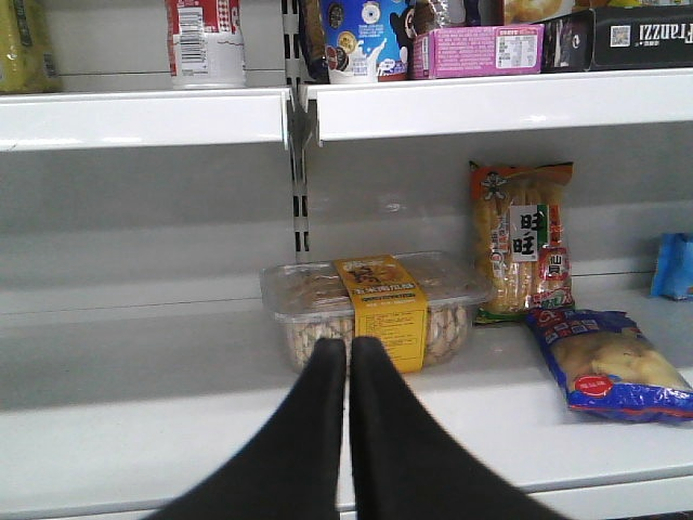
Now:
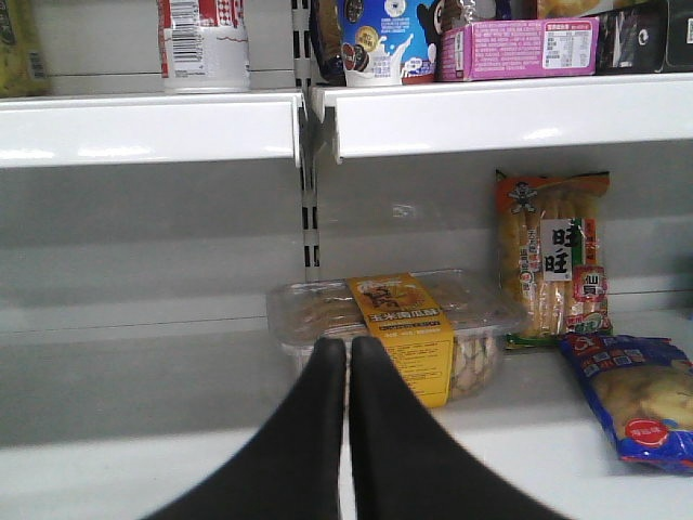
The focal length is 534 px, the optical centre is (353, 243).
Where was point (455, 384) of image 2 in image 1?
[429, 350]
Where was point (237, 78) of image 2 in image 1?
[235, 76]
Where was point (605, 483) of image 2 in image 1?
[557, 430]
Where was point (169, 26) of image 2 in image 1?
[177, 32]
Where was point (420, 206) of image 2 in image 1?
[401, 194]
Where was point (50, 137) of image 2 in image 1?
[81, 124]
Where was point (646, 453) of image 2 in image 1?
[592, 402]
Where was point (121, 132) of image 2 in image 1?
[140, 121]
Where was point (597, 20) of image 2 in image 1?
[542, 26]
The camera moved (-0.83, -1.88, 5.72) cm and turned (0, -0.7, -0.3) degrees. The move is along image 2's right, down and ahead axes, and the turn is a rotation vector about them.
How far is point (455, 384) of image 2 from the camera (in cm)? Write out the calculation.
Same point in image 1: (429, 350)
Lens distortion: small
Corrected for the turn = (429, 350) rotated by (0, 0.7, 0.3) degrees = (435, 351)
Shift in y = 351 - 384 = -33 px
Pixels from centre = 351 - 243 = 108 px
Depth = (focal length * move down - pixels from centre * move ahead) / shift = (534 * (-1.88) - 108 * 5.72) / (-33) = (-1003.92 - 617.76) / (-33) = -1621.68 / (-33) = 49.1 cm
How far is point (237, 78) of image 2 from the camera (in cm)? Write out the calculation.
Same point in image 1: (235, 76)
Lens distortion: small
Corrected for the turn = (235, 76) rotated by (0, 0.7, 0.3) degrees = (243, 76)
Shift in x = 243 - 237 = 6 px, too small to triangulate
Depth: about 31.6 cm
